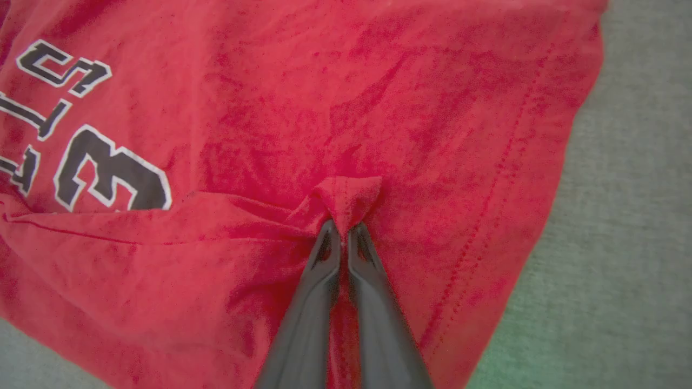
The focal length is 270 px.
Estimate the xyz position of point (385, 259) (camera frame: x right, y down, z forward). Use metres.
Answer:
(0.015, 0.023, 0.095)

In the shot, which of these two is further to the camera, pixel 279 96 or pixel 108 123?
pixel 108 123

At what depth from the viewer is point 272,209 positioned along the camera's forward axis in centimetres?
9.9

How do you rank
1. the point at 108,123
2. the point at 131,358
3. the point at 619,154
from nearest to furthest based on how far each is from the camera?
the point at 619,154, the point at 131,358, the point at 108,123

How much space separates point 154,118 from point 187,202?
0.205ft

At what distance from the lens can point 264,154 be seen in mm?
108

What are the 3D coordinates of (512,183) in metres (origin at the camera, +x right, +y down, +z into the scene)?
(0.057, -0.003, 0.090)

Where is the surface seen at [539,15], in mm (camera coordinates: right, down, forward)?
(67, -61, 88)

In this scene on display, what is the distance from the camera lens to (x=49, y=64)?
0.156 metres

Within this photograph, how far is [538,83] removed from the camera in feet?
0.303

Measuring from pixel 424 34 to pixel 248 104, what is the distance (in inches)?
2.96

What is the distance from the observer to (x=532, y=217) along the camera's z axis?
87mm

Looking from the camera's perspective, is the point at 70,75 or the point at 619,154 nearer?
the point at 619,154

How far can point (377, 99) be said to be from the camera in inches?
4.08

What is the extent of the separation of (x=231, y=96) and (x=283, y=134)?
0.093ft

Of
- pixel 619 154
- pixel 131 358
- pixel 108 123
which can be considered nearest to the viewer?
pixel 619 154

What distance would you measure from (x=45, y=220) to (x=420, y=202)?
0.542 ft

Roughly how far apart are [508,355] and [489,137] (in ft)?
0.240

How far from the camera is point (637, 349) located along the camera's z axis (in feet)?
0.251

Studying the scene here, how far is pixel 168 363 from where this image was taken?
0.333 ft

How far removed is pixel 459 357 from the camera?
8.6cm

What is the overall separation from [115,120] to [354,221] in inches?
5.47
